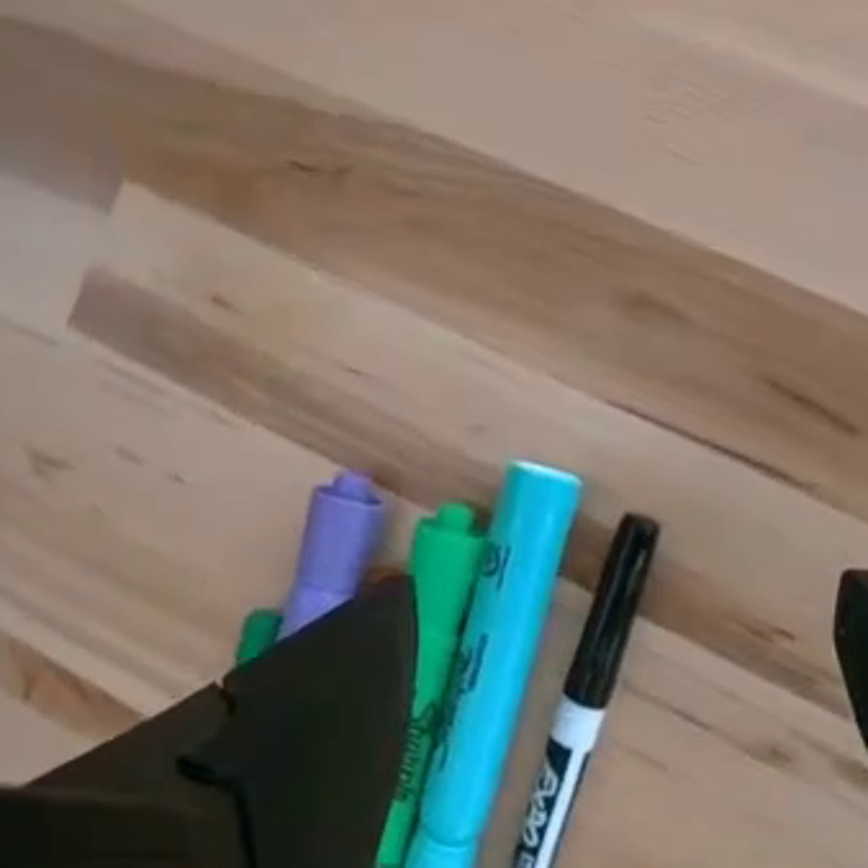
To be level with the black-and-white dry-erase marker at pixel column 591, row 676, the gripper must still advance 0.07 meters.
